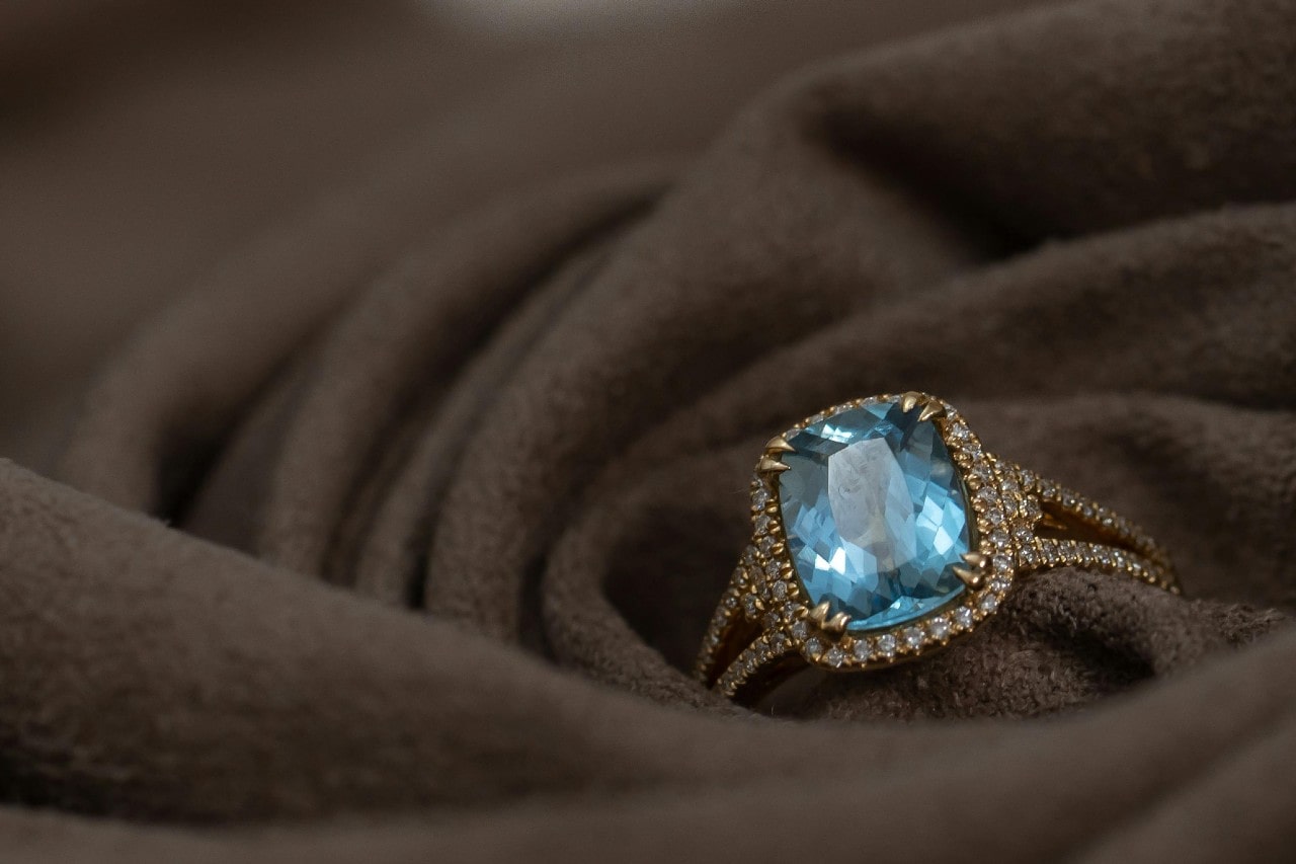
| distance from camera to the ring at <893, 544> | 8.3 cm |
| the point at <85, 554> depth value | 7.6 cm |
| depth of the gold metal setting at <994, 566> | 8.2 cm |
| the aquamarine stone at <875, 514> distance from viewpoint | 8.3 cm |
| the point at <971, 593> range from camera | 8.1 cm |
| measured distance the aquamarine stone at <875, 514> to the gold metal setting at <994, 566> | 0.6 cm |
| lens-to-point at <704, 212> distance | 9.9 cm |
